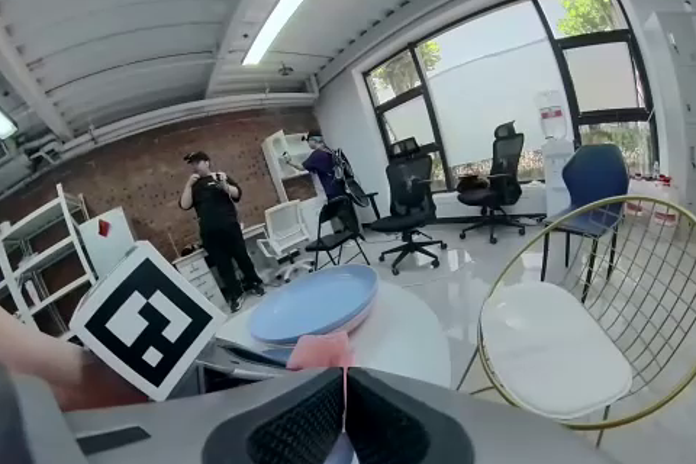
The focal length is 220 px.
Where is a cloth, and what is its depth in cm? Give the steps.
Position in the image: (318, 350)
Opposite edges: (291, 351), (351, 349)
Apparent span = √((351 - 291)² + (351 - 349)²) = 60 px
True span ≈ 6.2 cm
Depth = focal length × true span / apparent span = 220 × 6.2 / 60 = 22.7 cm
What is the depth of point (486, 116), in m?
2.04
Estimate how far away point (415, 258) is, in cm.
204.7
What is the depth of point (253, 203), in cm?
304.5
